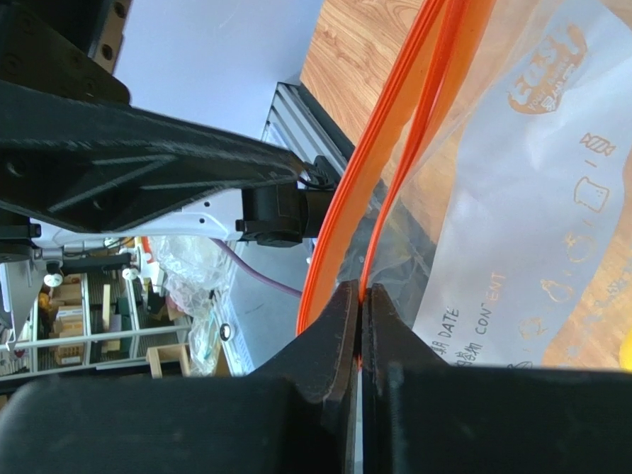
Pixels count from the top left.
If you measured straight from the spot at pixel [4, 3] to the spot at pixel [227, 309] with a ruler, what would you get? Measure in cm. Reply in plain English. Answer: About 89.8 cm apart.
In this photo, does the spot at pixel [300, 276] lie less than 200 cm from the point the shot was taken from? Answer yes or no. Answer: Yes
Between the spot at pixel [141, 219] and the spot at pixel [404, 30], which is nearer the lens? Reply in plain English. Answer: The spot at pixel [141, 219] is nearer.
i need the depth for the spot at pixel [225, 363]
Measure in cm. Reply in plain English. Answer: It's roughly 103.5 cm from the lens.
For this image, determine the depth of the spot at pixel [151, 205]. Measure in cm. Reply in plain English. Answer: Close to 16.9 cm.
